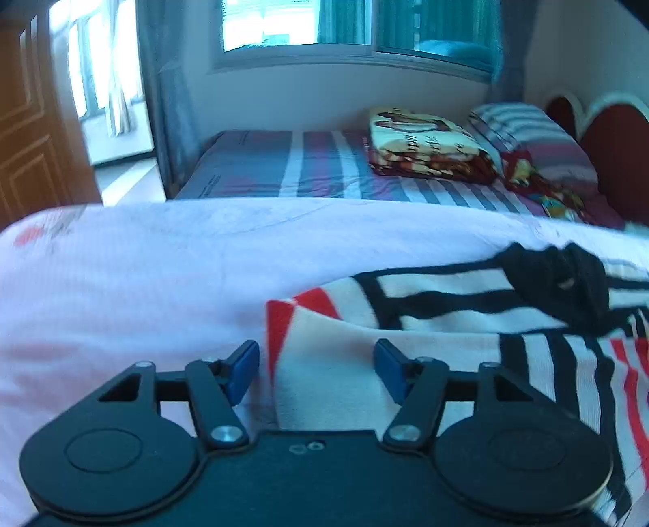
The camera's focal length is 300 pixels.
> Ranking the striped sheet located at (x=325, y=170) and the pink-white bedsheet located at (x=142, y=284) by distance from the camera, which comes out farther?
the striped sheet
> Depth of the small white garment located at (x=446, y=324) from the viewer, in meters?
about 0.166 m
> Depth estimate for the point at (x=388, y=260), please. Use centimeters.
about 21.3 cm
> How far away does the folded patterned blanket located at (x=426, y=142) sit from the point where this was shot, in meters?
about 0.929 m
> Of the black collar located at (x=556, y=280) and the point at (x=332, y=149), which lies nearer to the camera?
the black collar located at (x=556, y=280)
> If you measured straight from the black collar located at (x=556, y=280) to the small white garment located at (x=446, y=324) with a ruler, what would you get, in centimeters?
about 12.9 cm
